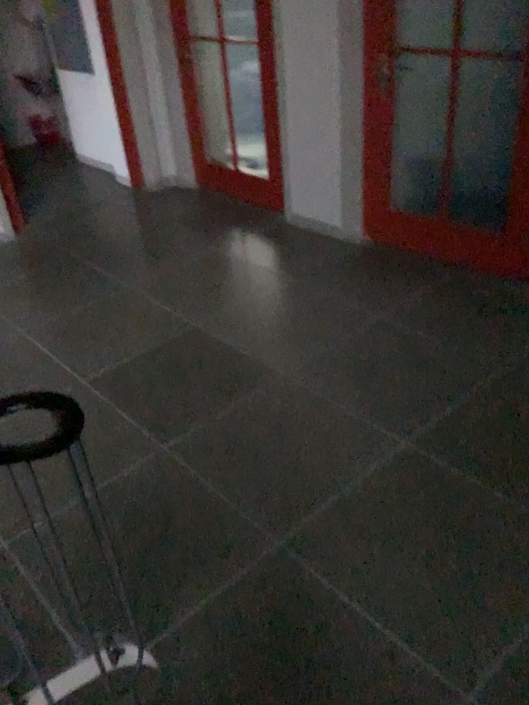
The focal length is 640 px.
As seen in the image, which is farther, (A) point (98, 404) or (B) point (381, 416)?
(A) point (98, 404)

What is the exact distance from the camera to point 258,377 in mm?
2919

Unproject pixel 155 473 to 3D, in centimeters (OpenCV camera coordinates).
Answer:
(-42, 46, 247)

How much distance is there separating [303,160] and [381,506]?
102 inches

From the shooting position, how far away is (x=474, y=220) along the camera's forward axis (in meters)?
3.51

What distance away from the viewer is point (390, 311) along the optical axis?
3.29 meters

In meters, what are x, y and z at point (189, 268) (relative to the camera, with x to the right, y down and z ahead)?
(-0.46, -0.51, 3.92)

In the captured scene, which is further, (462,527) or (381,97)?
(381,97)

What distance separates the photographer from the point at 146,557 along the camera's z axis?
2.15 m

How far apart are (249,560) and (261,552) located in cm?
5

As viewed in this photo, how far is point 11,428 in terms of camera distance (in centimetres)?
239

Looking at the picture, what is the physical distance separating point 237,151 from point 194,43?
82cm

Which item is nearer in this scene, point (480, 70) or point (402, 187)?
point (480, 70)

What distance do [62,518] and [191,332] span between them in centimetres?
138

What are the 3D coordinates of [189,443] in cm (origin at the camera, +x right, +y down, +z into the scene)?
(-31, 37, 260)

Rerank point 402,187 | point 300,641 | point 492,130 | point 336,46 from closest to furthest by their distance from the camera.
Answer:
point 300,641 < point 492,130 < point 336,46 < point 402,187

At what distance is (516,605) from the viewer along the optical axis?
1.89 meters

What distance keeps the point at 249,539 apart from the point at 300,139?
2.76 m

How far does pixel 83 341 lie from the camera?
3.30 metres

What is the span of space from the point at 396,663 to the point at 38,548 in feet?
3.67

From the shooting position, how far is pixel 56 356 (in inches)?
126

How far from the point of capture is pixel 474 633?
1826 mm

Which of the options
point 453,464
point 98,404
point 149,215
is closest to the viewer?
point 453,464
